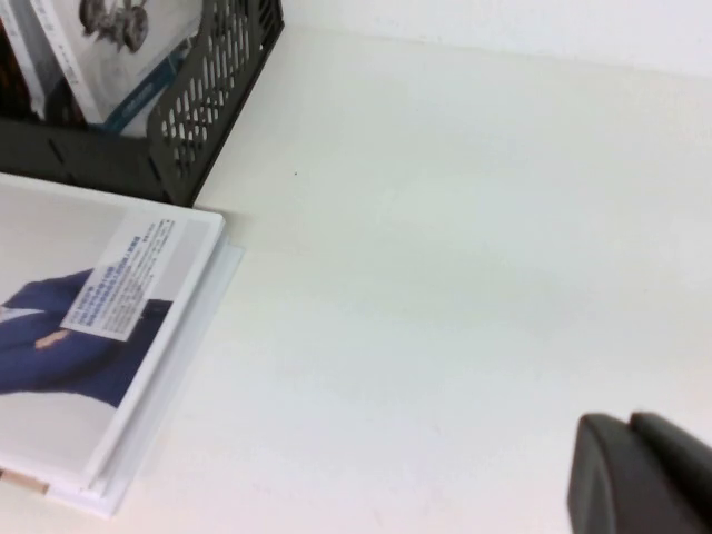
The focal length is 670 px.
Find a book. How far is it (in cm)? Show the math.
Location: (115, 280)
Endpoints: (66, 501), (123, 197)
Size in the image = √((123 − 66)² + (501 − 197)²) = 309 px
Physical size ≈ 22.4 cm
Depth = focal length × physical size ÷ size in the image = 670 × 22.4 ÷ 309 = 48.6 cm
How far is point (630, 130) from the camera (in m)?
0.578
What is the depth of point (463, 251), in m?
0.514
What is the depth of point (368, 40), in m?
0.654
